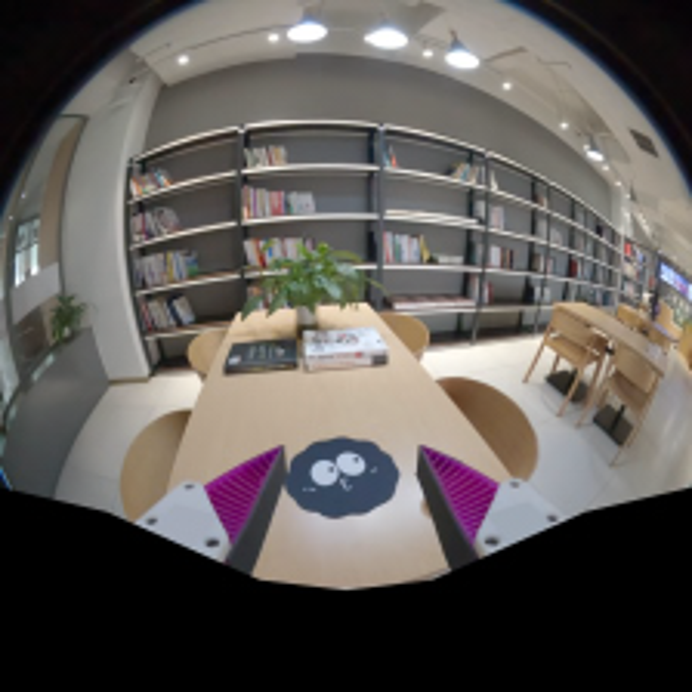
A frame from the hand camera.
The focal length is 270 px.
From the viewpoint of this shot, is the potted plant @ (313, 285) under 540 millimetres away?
No.
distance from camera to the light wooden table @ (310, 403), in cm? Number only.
69.7
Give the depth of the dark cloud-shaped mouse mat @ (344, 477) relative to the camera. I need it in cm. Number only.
47.8
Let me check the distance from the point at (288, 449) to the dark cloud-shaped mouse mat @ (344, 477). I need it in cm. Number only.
14.1
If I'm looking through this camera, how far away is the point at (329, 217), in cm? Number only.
196.5
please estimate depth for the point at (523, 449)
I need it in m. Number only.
0.571
